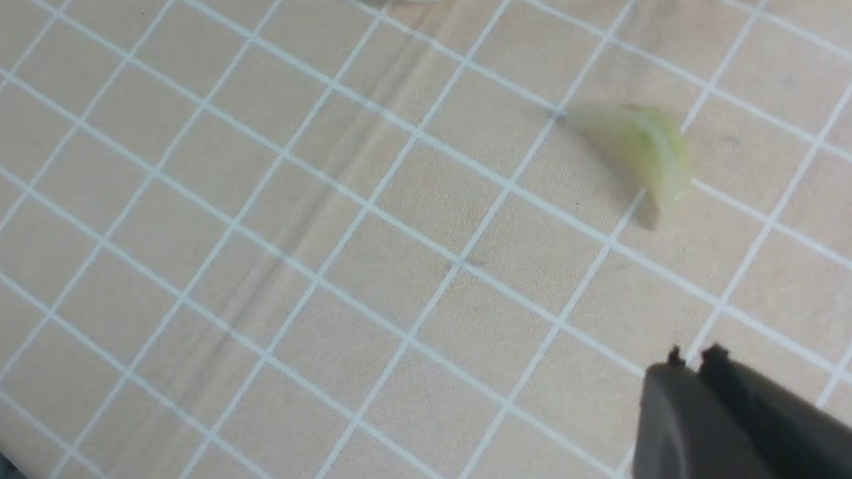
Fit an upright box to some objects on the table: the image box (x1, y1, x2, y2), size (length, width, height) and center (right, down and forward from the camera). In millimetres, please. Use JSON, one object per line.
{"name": "green vegetable wedge", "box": [569, 104, 692, 216], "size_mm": [58, 24, 26], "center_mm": [86, -40, 344]}

